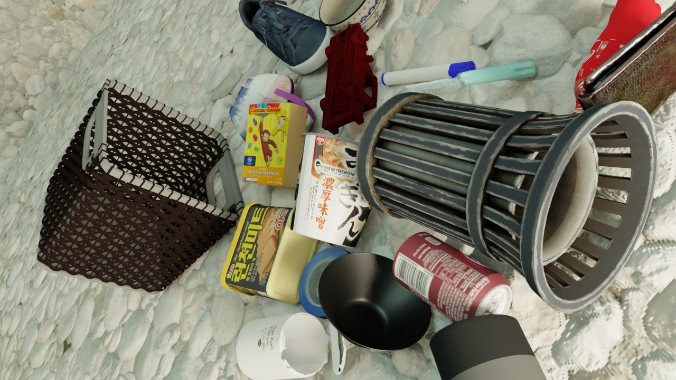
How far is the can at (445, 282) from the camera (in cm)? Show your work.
Endpoints: (396, 252), (506, 314)
Real size ≈ 12.6 cm
Size in pixels = sqrt((506 - 396)^2 + (314 - 252)^2) = 126 px
Focal length ≈ 480 px
Depth = focal length * real size / size in pixels = 480 * 12.6 / 126 = 48.0 cm
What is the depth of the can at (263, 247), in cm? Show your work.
Endpoints: (284, 207), (255, 295)
Real size ≈ 13.2 cm
Size in pixels = sqrt((284 - 255)^2 + (295 - 207)^2) = 93 px
Depth = focal length * real size / size in pixels = 480 * 13.2 / 93 = 68.1 cm
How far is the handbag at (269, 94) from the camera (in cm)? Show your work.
Endpoints: (229, 114), (314, 114)
Real size ≈ 14.8 cm
Size in pixels = 314 - 229 = 85 px
Depth = focal length * real size / size in pixels = 480 * 14.8 / 85 = 83.6 cm
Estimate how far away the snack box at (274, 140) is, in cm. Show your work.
Endpoints: (274, 103), (274, 186)
Real size ≈ 13.1 cm
Size in pixels = 186 - 103 = 83 px
Depth = focal length * real size / size in pixels = 480 * 13.1 / 83 = 75.8 cm
